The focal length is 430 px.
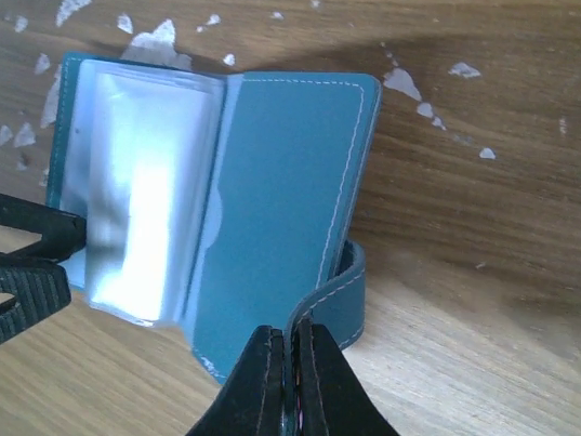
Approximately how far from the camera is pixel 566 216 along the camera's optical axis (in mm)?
121

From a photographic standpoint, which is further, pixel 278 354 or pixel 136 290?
pixel 136 290

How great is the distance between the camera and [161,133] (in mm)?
156

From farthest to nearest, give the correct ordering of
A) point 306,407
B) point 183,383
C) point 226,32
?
point 183,383 > point 226,32 > point 306,407

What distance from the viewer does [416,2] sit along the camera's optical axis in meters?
0.133

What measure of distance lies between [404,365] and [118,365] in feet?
0.437

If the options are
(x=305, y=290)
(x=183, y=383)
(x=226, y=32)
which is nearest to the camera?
(x=305, y=290)

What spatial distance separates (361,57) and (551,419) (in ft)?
0.416

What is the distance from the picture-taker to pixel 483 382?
13.4 cm

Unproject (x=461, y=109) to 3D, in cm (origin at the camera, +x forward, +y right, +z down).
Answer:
(13.0, 5.3, -3.4)

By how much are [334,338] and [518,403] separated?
0.067 m

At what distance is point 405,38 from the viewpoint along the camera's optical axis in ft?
0.443

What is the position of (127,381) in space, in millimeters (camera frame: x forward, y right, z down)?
(198, -76, 76)

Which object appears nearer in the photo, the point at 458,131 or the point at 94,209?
the point at 458,131

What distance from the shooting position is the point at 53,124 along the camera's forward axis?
20.7 cm

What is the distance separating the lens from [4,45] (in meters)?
0.218

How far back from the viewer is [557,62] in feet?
0.388

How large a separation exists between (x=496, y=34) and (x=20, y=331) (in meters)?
0.176

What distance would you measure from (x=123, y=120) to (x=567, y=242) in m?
0.156

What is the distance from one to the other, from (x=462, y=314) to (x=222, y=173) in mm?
93

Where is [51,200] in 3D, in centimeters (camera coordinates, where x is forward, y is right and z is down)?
(18.7, -10.7, -0.8)

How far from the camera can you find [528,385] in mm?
128

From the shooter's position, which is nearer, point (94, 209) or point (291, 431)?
point (291, 431)
